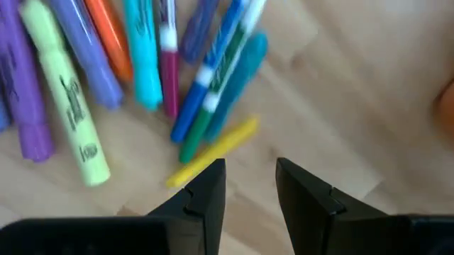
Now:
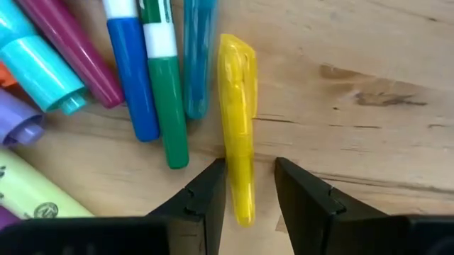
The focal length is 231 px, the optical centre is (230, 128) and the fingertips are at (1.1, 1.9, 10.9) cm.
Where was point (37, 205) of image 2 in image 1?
[87, 143]
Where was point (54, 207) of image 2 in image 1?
[95, 150]
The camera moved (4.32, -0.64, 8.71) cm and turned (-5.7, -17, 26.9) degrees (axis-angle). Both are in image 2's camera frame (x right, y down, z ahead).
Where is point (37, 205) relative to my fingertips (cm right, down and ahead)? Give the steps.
Same point in image 1: (87, 143)
Lens distortion: small
With the camera's turn undone = (87, 143) rotated by (5.7, 17, -26.9) degrees = (182, 161)
Parallax in x = 182 − 37 = 145 px
Pixels from centre = 182 − 230 = -48 px
Depth = (focal length × move right − pixels from centre × move ahead) ÷ parallax = (231 × 4.32 − (-48) × 8.71) ÷ 145 = (997.92 − (-418.08)) ÷ 145 = 1416 ÷ 145 = 9.8 cm
Right of the camera ≈ -8.4 cm
Down from the camera ≈ 3.3 cm
Offset = (right, down, depth) − fingertips = (-8.4, 3.3, 9.8) − (1.1, 1.9, 10.9) = (-9.5, 1.4, -1.1) cm
Between the fingers? no
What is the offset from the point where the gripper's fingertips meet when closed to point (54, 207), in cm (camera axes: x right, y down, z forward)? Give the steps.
Same point in image 1: (95, 150)
Lens distortion: small
With the camera's turn undone = (95, 150) rotated by (5.7, 17, -26.9) degrees = (190, 164)
Parallax in x = 190 − 54 = 136 px
Pixels from centre = 190 − 230 = -40 px
Depth = (focal length × move right − pixels from centre × move ahead) ÷ parallax = (231 × 4.32 − (-40) × 8.71) ÷ 136 = (997.92 − (-348.4)) ÷ 136 = 1346.32 ÷ 136 = 9.9 cm
Right of the camera ≈ -7.7 cm
Down from the camera ≈ 3.5 cm
Offset = (right, down, depth) − fingertips = (-7.7, 3.5, 9.9) − (1.1, 1.9, 10.9) = (-8.8, 1.6, -1.0) cm
Between the fingers? no
